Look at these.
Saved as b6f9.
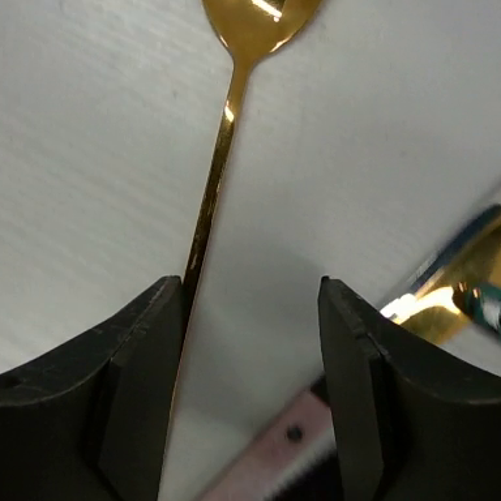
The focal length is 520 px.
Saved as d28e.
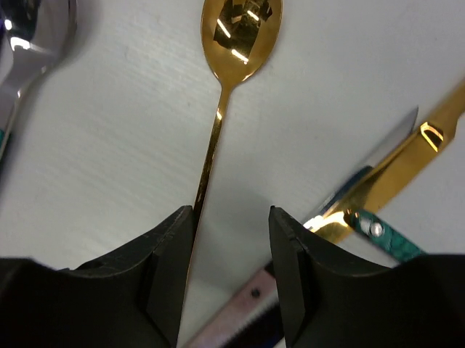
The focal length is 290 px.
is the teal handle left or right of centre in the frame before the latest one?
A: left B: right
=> B
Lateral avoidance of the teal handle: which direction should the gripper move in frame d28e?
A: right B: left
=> B
